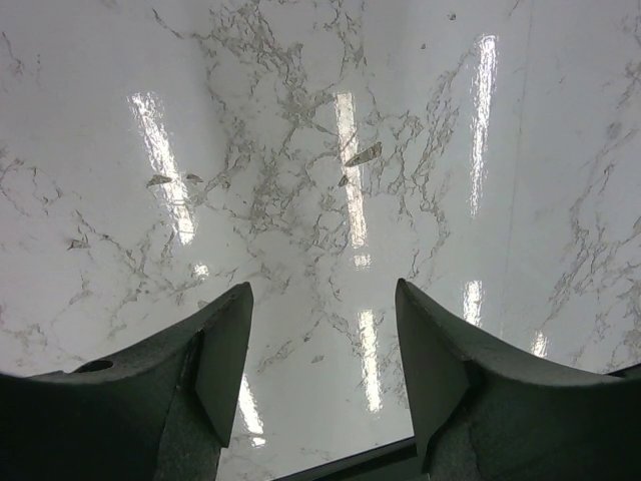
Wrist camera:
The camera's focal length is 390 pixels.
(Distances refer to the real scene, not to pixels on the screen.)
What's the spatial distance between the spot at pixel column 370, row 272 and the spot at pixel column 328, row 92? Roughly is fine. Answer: The distance is about 13 cm.
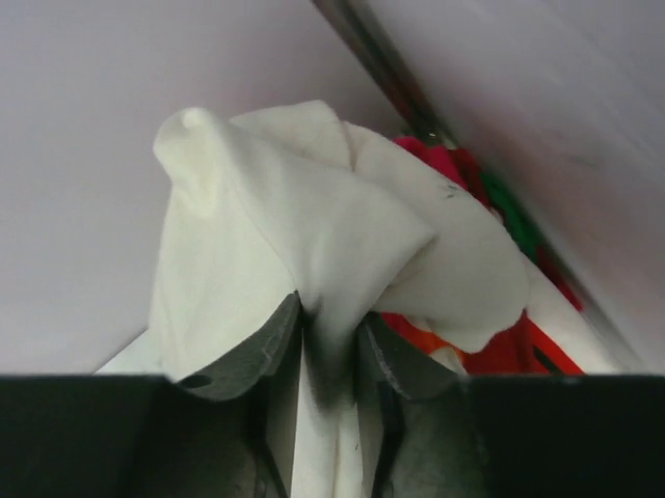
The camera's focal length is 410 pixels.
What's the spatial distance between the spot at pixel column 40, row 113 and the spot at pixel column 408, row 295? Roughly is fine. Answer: The distance is about 28 cm.
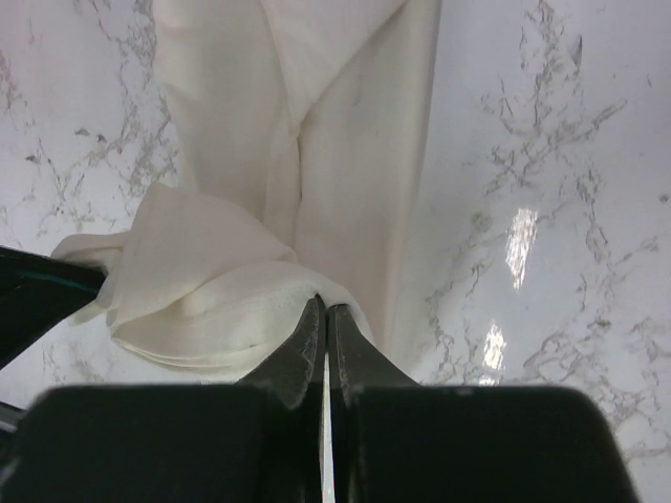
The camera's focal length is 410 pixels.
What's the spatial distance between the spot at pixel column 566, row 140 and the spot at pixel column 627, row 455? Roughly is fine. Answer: The distance is about 21 cm.
